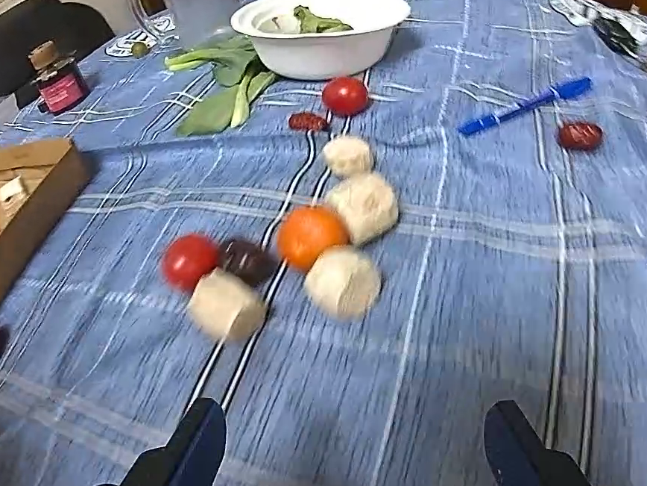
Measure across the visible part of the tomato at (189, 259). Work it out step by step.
Real size ≈ 3.2 cm
Endpoints: (166, 282), (211, 238)
Apparent size = sqrt((211 - 166)^2 + (282 - 238)^2) = 63 px
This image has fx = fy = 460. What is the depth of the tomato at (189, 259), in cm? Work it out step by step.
Distance = focal length * real size / apparent size = 460 * 3.2 / 63 = 23.4 cm
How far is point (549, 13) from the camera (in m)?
0.40
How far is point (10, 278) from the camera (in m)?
0.26
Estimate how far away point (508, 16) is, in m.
0.40
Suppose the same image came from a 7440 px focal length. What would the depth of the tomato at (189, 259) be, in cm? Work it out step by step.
Distance = focal length * real size / apparent size = 7440 * 3.2 / 63 = 377.9 cm
